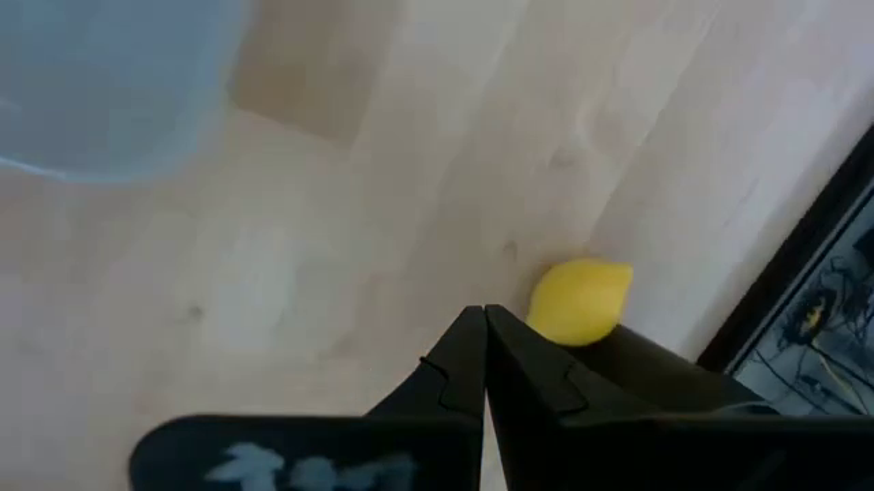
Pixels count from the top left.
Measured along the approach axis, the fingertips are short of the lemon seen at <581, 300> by 99 mm.
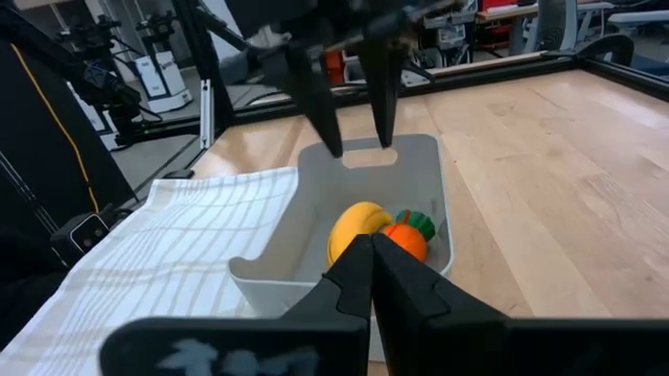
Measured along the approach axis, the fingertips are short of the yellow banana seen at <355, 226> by 176 mm.
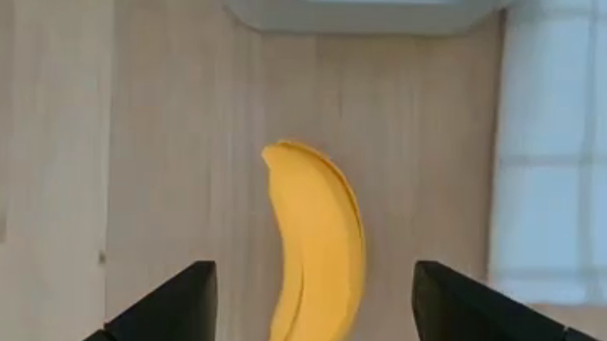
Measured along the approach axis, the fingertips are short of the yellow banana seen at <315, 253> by 93 mm.
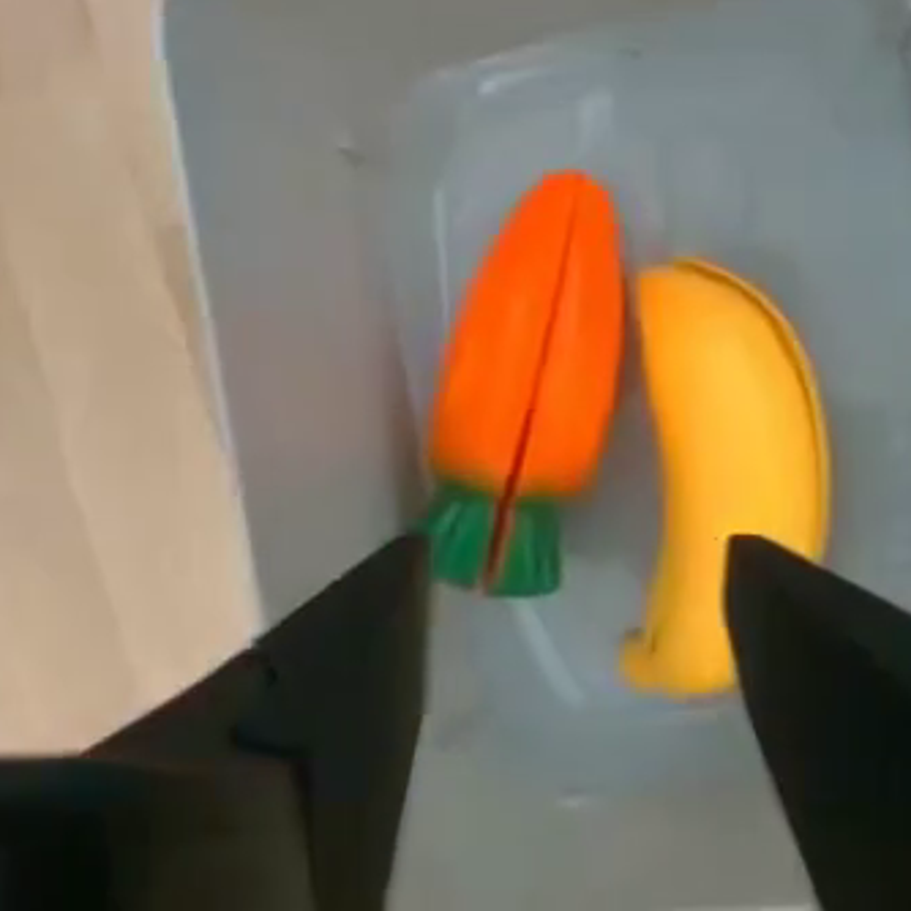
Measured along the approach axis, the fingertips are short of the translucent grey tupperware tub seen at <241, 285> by 62 mm.
